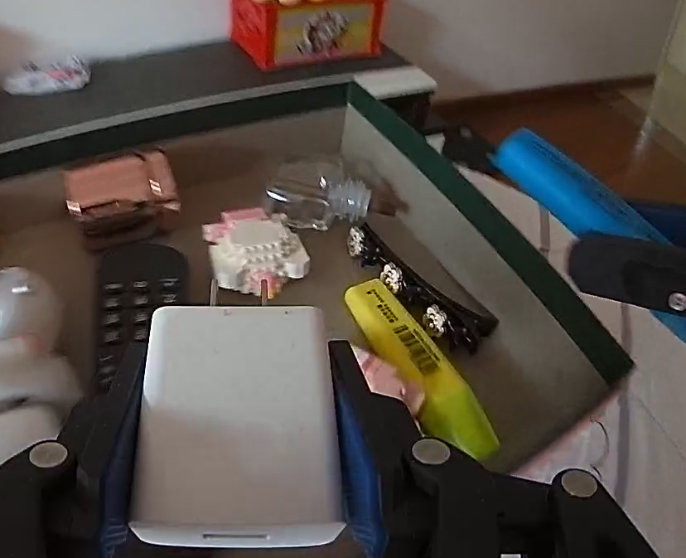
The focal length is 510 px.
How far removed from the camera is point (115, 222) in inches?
8.89

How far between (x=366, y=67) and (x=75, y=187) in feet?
3.354

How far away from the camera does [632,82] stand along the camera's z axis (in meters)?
2.493

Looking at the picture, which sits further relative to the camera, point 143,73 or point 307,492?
point 143,73

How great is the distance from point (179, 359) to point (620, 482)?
0.722 feet

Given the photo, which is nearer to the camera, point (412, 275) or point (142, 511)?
point (142, 511)

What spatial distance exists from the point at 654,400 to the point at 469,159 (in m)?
1.469

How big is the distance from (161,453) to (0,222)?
0.217 meters

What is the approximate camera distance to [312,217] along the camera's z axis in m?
0.274

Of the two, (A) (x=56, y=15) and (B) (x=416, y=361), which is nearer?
(B) (x=416, y=361)

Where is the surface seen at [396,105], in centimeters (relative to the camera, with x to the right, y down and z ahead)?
(13.3, -39.3, 113.1)

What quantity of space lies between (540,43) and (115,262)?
6.752ft

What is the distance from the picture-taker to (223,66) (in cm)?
103.4

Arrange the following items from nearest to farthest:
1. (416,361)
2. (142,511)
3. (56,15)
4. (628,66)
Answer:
(142,511), (416,361), (56,15), (628,66)

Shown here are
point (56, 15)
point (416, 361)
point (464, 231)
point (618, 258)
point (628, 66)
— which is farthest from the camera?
point (628, 66)

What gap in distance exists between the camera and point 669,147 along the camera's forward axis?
214.6cm

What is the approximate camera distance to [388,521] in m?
0.073

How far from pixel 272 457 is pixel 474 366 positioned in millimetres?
167

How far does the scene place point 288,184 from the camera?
0.272 meters

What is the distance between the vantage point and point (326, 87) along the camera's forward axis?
293 millimetres

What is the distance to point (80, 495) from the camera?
6.6cm

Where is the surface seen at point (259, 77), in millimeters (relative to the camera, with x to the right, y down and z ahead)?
(-167, -427, 1015)

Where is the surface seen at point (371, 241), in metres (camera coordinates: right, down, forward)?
(0.015, -0.019, 0.268)
